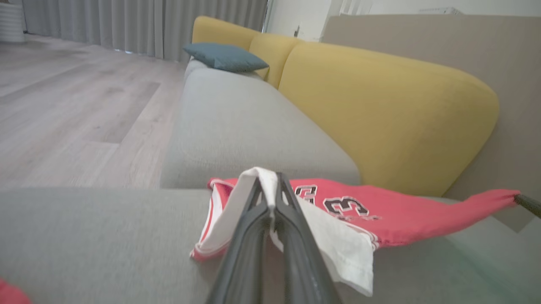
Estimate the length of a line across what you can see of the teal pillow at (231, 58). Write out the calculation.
Real size ≈ 63.7 cm
Edges: (183, 48), (268, 66)
Size in pixels = √((268 - 183)² + (66 - 48)²) = 87 px
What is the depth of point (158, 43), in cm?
284.3
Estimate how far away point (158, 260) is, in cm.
20.9
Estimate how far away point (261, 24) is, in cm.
309.4
